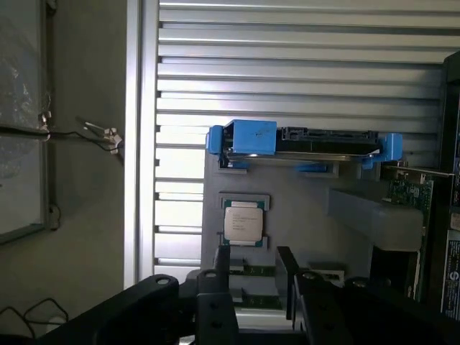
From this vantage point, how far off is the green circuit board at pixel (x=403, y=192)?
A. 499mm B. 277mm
B
